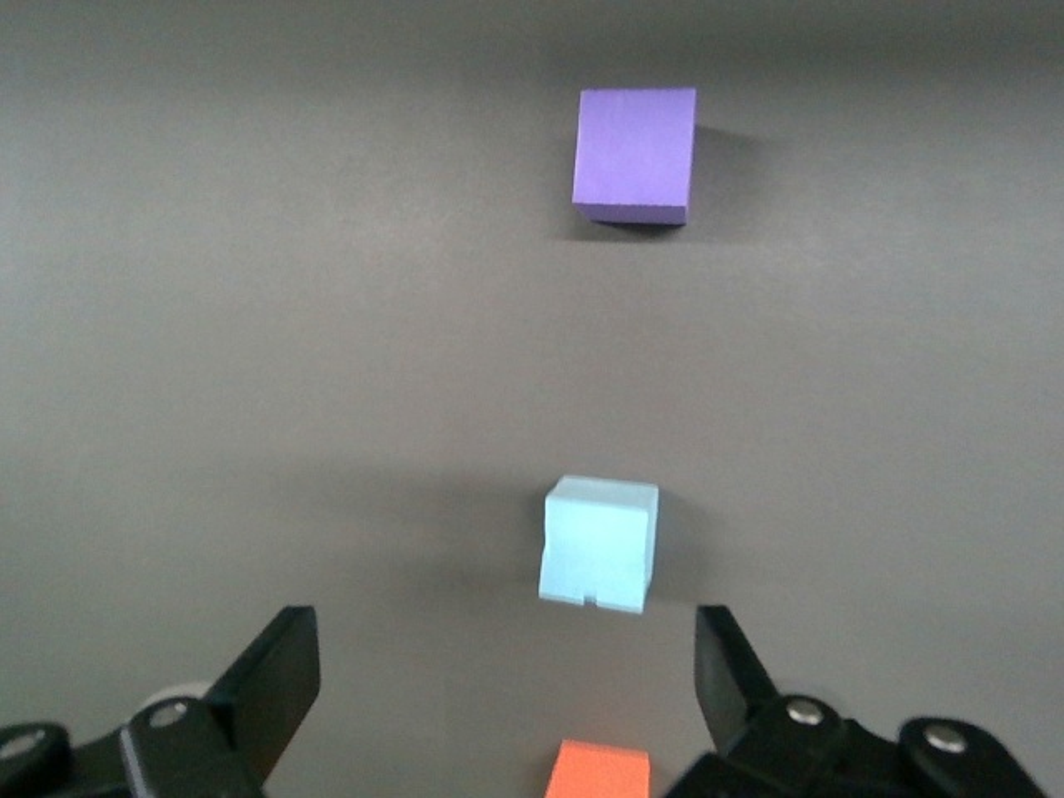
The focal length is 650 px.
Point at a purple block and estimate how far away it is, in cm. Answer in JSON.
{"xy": [634, 153], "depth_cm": 34.2}
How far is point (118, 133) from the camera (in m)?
0.48
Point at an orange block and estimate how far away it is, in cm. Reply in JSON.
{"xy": [599, 770], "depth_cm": 41.8}
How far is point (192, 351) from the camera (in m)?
0.49
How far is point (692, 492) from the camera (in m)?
0.41
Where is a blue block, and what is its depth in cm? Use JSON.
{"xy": [599, 544], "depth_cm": 36.4}
